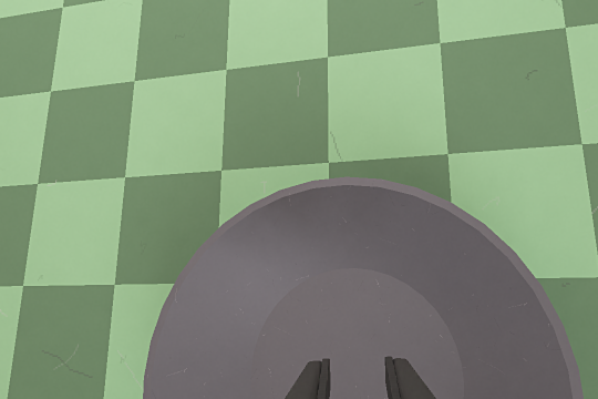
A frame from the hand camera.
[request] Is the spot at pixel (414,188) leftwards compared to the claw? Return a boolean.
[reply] False
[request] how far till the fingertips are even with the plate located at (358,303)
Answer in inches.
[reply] Along the gripper's pointing direction, the plate located at (358,303) lies ahead of the fingertips by 1.6 inches.
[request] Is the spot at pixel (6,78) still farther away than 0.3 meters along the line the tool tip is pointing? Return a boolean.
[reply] False
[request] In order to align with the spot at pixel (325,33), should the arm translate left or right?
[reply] Relative to the gripper, the spot at pixel (325,33) is on the left.
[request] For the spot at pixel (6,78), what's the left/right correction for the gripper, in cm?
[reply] The left-right offset of the spot at pixel (6,78) with respect to the end effector is 19.4 centimeters to the left.
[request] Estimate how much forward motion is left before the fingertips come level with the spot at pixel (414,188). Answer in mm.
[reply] Along where the gripper points, the separation between its tips and the spot at pixel (414,188) is 29 millimeters.
